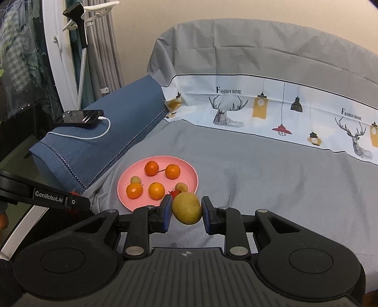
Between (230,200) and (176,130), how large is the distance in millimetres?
357

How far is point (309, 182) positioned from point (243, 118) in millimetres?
388

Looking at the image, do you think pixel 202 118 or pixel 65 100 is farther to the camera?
pixel 65 100

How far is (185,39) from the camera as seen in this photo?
26.49 inches

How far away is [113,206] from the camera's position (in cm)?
38.2

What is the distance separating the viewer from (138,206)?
0.388 m

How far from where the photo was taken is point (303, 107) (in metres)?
0.631

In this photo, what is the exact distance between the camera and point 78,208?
0.149 m

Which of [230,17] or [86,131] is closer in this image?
[86,131]

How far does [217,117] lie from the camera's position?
700mm

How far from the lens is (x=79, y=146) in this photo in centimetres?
37.6

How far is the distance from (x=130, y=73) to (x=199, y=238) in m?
1.129

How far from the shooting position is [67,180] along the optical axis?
0.335 metres

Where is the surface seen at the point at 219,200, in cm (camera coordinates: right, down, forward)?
(7.3, 9.6, 39.5)

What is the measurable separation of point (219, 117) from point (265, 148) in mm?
243

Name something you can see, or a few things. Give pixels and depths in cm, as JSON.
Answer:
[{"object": "yellow-brown fruit", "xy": [187, 208], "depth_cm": 12.8}]

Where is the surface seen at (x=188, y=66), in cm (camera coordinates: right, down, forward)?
(0.2, -41.1, 71.2)
